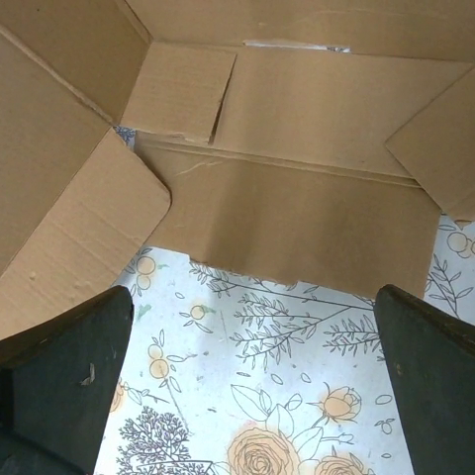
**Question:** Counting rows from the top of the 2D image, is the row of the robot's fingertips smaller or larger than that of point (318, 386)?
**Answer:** smaller

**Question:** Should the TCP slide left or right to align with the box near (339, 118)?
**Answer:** right

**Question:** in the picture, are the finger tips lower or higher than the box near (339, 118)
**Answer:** lower

